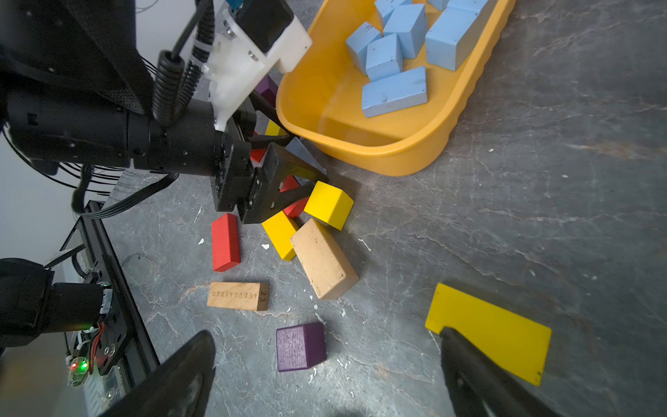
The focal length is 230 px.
line length the surface at 390,175 to the surface at 602,234 ... 14 cm.
the surface at 80,399 distance to camera ... 33 cm.
the surface at 536,259 camera distance ... 15 cm.
the surface at 403,24 distance from the surface at 228,238 ... 28 cm.
farther one between the surface at 390,175 and the surface at 310,351 ... The surface at 390,175.
